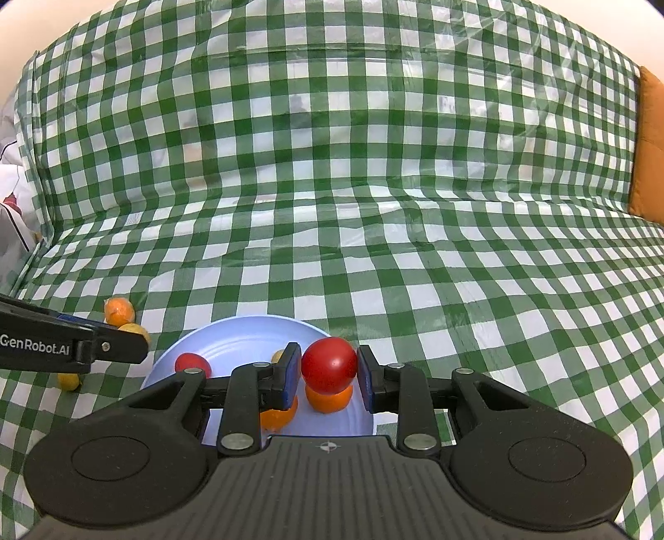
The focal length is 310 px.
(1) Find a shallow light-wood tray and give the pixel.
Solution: This photo doesn't show any shallow light-wood tray.
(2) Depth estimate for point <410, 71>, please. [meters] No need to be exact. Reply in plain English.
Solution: 0.41 m from the camera.
